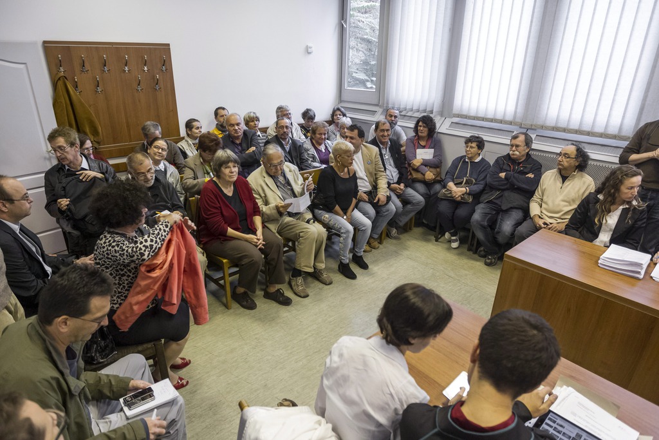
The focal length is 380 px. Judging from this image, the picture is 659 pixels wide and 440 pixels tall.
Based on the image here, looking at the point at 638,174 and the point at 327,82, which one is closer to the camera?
the point at 638,174

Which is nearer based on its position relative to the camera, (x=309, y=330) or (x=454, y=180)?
(x=309, y=330)

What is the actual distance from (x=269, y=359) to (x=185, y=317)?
72 centimetres

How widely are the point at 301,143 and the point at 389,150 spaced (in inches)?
40.9

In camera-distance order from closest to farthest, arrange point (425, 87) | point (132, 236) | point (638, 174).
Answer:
point (132, 236) < point (638, 174) < point (425, 87)

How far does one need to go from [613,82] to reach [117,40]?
4978 mm

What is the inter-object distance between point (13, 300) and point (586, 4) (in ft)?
16.9

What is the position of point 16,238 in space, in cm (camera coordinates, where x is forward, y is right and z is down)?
(198, -162, 10)

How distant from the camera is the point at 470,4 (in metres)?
4.55

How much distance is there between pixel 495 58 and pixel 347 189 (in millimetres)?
2531

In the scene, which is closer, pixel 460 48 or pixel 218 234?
pixel 218 234

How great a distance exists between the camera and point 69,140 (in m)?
2.81

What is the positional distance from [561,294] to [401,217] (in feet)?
7.58

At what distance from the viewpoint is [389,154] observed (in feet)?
14.9

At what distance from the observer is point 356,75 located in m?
6.07

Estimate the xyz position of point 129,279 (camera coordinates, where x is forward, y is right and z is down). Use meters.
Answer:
(1.94, -1.01, 0.30)

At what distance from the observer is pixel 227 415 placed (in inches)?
84.7

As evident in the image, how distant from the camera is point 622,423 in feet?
4.37

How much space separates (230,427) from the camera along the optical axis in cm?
208

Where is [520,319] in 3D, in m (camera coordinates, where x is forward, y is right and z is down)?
(1.08, 0.54, 0.28)

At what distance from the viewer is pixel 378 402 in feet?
3.91

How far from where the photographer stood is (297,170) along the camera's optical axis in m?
3.51

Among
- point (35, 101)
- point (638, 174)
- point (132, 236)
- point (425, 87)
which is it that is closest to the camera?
point (132, 236)
